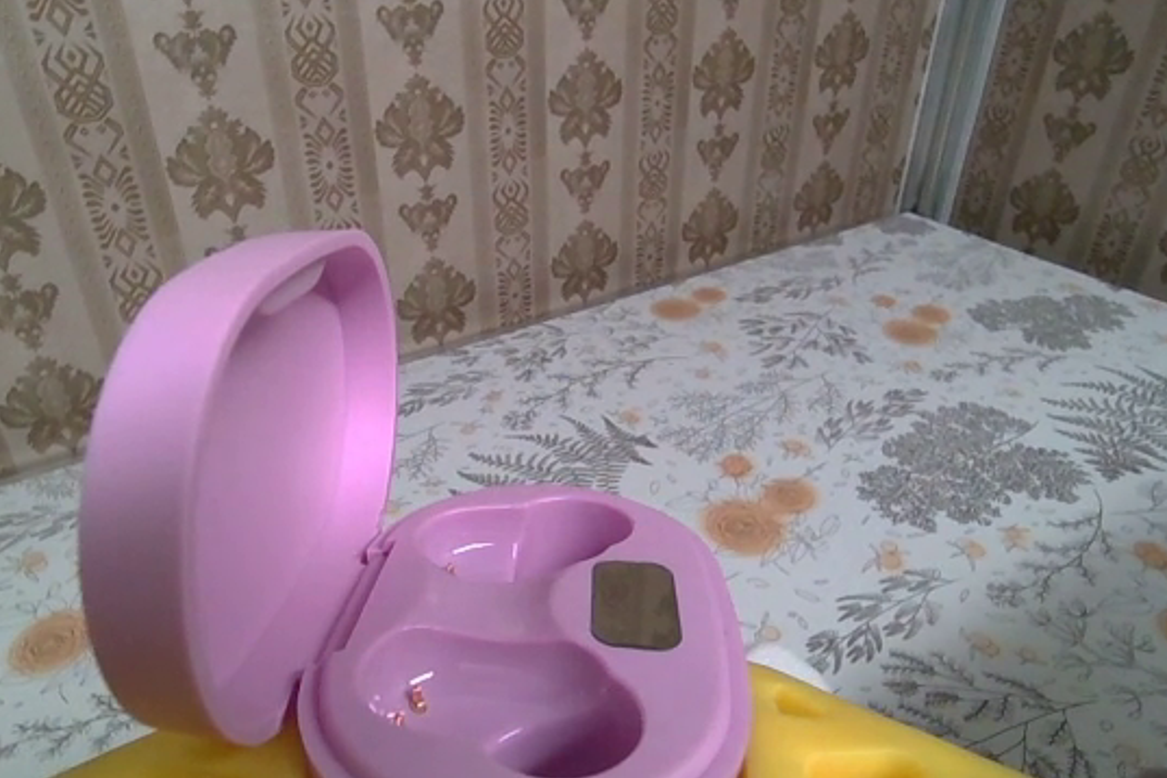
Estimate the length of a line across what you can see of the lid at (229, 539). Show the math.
True size ≈ 4.2 cm
Opposite edges: (208, 732), (263, 237)
Size in the image = √((263 - 208)² + (732 - 237)²) = 498 px
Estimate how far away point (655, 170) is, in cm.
72.7
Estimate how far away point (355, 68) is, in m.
0.56
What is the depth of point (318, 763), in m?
0.07
